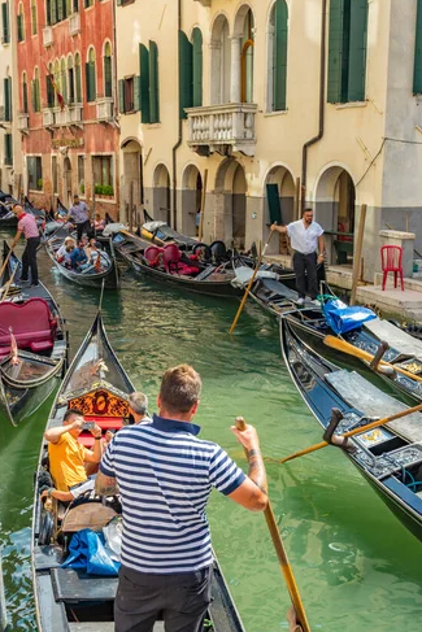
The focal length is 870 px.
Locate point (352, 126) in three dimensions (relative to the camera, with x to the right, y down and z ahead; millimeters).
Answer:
(1647, -2205, 10213)

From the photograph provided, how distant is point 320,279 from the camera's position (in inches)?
364

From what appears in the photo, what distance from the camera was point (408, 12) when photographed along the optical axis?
30.8 feet

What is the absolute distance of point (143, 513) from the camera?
2.06 meters

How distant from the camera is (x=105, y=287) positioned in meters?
11.9

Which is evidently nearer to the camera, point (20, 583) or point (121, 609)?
point (121, 609)

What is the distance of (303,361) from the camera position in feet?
19.5

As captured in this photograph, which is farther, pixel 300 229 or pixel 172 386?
pixel 300 229

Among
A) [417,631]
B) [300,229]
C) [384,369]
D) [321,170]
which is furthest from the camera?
[321,170]

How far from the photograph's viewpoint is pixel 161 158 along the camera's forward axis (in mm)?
15851

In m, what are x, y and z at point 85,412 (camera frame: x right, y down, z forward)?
(-0.73, 0.56, 5.09)

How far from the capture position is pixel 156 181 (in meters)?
16.5

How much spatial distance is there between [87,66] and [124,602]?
1851cm

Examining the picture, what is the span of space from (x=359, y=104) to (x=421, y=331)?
3250 mm

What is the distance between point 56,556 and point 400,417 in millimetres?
1974

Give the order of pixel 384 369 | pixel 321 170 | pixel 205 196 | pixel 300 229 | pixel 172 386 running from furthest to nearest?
pixel 205 196 → pixel 321 170 → pixel 300 229 → pixel 384 369 → pixel 172 386

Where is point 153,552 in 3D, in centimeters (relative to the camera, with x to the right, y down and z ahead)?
(-14, 56, 206)

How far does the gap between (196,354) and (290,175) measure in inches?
193

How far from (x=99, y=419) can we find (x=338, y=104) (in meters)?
6.51

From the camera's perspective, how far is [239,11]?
12.7m

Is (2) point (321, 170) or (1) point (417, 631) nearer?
(1) point (417, 631)

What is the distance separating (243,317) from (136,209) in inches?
315

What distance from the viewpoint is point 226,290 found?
10.8 metres
